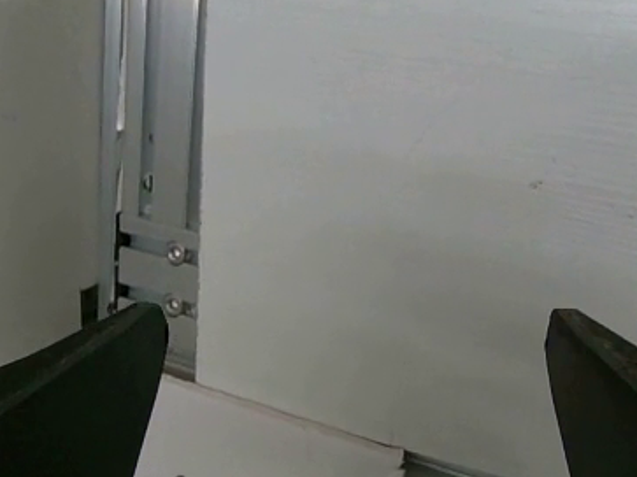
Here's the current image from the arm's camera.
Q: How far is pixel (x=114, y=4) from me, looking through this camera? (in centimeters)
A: 36.1
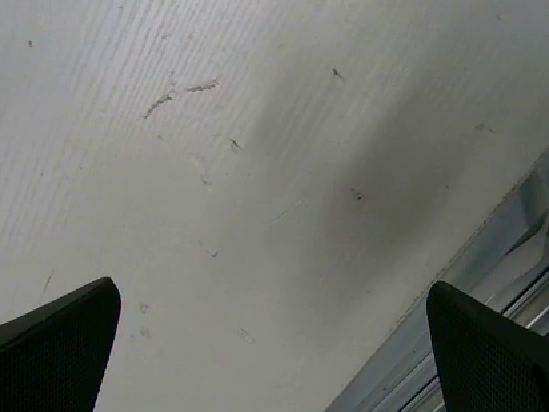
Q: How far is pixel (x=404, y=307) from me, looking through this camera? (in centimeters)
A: 22.9
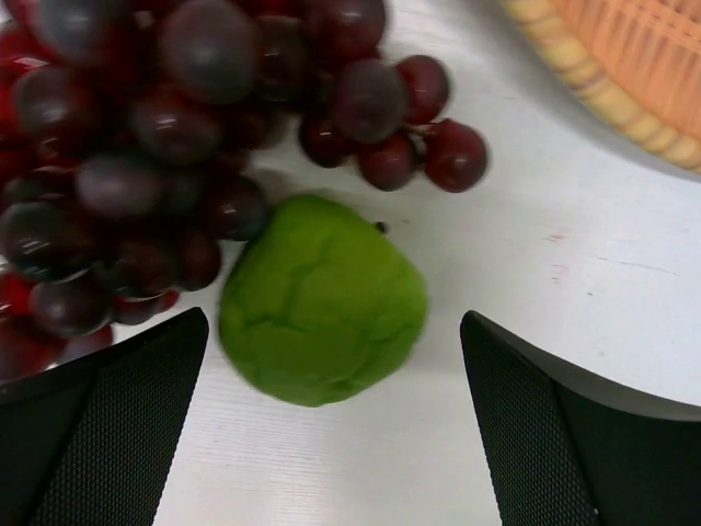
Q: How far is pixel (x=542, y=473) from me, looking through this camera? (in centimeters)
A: 8.5
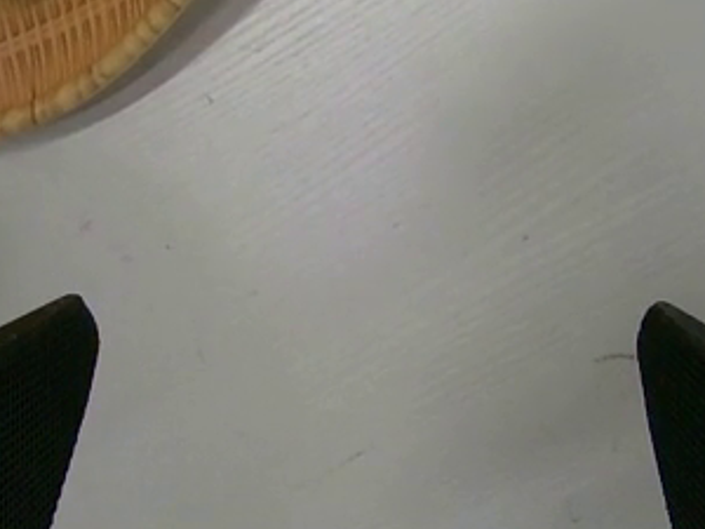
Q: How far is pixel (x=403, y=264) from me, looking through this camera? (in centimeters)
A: 36.7
